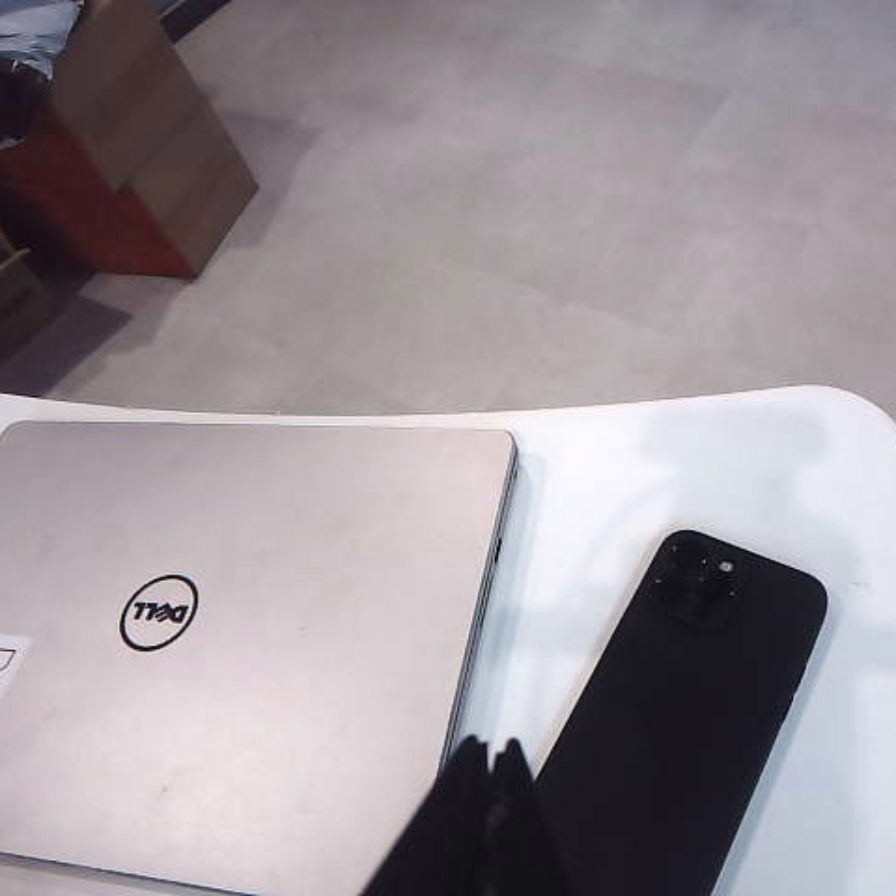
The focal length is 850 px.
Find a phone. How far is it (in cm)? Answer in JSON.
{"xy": [684, 745], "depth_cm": 34.9}
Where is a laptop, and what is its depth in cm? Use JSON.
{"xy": [228, 637], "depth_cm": 40.6}
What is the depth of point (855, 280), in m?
1.395
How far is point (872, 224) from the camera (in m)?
1.460
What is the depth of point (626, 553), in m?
0.415
